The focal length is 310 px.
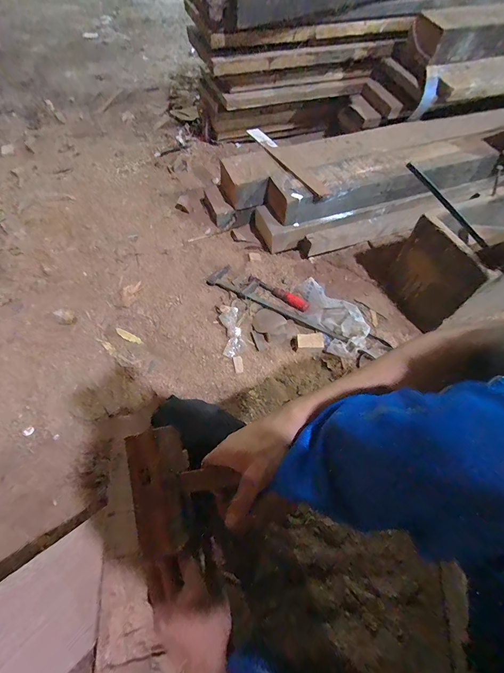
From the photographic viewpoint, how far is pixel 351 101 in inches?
44.52

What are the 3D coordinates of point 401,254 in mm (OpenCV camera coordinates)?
(355, -194, 727)

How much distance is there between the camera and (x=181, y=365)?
668mm

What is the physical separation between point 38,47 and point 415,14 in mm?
2051

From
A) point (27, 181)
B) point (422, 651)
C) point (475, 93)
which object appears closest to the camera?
point (422, 651)

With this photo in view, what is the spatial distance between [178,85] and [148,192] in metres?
1.022

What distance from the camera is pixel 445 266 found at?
626mm

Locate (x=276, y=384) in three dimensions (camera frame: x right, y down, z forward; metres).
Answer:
(0.052, 0.101, 0.648)

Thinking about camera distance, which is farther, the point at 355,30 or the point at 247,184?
the point at 355,30

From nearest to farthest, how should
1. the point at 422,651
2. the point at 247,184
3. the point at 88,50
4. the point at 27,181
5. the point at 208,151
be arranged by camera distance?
the point at 422,651, the point at 247,184, the point at 27,181, the point at 208,151, the point at 88,50

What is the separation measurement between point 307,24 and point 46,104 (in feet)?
4.074

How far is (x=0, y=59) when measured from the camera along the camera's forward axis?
5.653 feet

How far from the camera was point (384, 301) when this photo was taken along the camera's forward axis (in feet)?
2.553

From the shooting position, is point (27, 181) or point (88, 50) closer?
point (27, 181)

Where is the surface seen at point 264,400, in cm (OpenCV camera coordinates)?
(2.6, 13.2, 62.9)

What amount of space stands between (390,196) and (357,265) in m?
0.231

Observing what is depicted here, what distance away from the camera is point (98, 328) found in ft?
2.360

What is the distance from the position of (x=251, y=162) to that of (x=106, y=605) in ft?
3.121

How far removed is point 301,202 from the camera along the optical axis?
30.58 inches

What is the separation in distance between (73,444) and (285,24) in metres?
1.249

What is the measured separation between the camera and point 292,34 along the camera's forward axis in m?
0.936

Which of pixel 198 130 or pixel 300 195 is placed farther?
pixel 198 130

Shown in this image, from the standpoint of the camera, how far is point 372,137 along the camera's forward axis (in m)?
0.911
